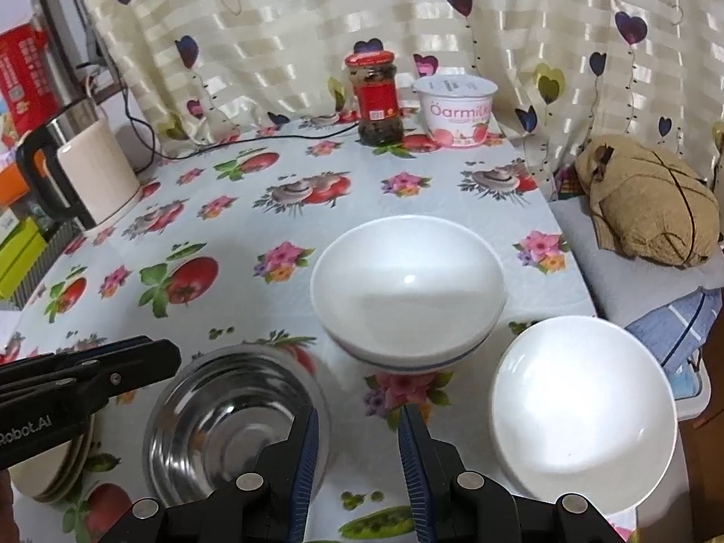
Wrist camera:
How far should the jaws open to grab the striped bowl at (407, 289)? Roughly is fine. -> 11 centimetres
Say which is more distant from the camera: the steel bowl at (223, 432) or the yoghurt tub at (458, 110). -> the yoghurt tub
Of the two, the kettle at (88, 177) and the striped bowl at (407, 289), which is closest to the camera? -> the striped bowl
